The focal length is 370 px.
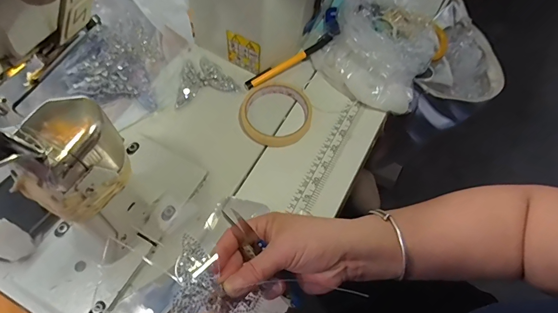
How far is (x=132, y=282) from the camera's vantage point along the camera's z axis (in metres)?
0.38

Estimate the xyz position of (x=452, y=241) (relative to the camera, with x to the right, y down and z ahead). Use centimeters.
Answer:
(15.3, 7.5, 32.9)

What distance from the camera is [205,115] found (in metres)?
0.49

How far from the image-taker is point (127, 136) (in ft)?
1.47

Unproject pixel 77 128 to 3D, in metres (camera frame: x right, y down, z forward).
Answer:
(-0.141, -0.020, 0.261)

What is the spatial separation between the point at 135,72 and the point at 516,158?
1587mm

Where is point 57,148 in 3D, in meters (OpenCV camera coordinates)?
(-0.151, -0.005, 0.255)

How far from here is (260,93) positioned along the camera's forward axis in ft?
1.62

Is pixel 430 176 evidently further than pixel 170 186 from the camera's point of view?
Yes

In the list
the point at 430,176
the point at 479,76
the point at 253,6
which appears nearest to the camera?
the point at 253,6

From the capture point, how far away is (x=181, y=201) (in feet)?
1.40

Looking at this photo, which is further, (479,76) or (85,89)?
(479,76)

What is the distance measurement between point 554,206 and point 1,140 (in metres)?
0.43

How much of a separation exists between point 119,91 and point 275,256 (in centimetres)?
30.8

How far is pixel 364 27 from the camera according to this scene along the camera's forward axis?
44.3 centimetres

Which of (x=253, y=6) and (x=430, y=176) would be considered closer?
(x=253, y=6)

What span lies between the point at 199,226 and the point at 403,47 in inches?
12.39

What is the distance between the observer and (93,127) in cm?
27.0

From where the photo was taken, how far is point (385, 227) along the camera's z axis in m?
0.33

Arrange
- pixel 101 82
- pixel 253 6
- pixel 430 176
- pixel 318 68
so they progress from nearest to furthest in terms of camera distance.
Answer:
pixel 253 6 → pixel 101 82 → pixel 318 68 → pixel 430 176

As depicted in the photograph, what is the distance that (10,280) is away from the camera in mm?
373

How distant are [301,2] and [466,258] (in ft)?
1.11

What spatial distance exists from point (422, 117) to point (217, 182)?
0.33 metres
